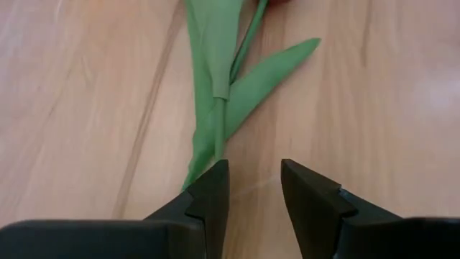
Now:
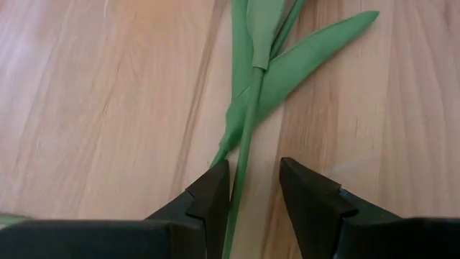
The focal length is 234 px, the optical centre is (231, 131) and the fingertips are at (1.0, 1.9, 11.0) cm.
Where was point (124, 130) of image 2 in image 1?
[72, 137]
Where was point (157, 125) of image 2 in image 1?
[106, 133]
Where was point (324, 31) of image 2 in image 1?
[274, 57]
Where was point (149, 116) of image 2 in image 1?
[99, 124]
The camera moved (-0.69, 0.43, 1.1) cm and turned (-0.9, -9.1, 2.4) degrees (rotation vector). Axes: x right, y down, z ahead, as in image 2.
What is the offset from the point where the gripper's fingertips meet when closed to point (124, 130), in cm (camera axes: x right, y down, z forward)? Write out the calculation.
In image 1: (72, 137)
Lens distortion: small
With the camera's turn undone = (72, 137) rotated by (0.9, 9.1, -2.4) degrees = (122, 138)
Disparity in y = 138 - 130 = 8 px, too small to triangulate
Depth ≈ 12.2 cm
Right of the camera = (x - centre x) * depth / focal length = (124 - 231) * 12.2 / 234 = -5.6 cm
Down from the camera = (y - centre y) * depth / focal length = (130 - 131) * 12.2 / 234 = -0.1 cm
From the fingertips = (right, down, depth) - fingertips = (-5.6, -0.1, 12.2) - (1.0, 1.9, 11.0) = (-6.6, -2.0, 1.2) cm
Between the fingers? no
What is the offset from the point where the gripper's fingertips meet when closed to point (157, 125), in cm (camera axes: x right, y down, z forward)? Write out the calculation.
In image 1: (106, 133)
Lens distortion: small
With the camera's turn undone = (106, 133) rotated by (0.9, 9.1, -2.4) degrees = (150, 133)
Disparity in y = 133 - 125 = 8 px, too small to triangulate
Depth ≈ 12.0 cm
Right of the camera = (x - centre x) * depth / focal length = (157 - 231) * 12.0 / 234 = -3.8 cm
Down from the camera = (y - centre y) * depth / focal length = (125 - 131) * 12.0 / 234 = -0.3 cm
From the fingertips = (right, down, depth) - fingertips = (-3.8, -0.3, 12.0) - (1.0, 1.9, 11.0) = (-4.8, -2.2, 1.0) cm
Between the fingers? no
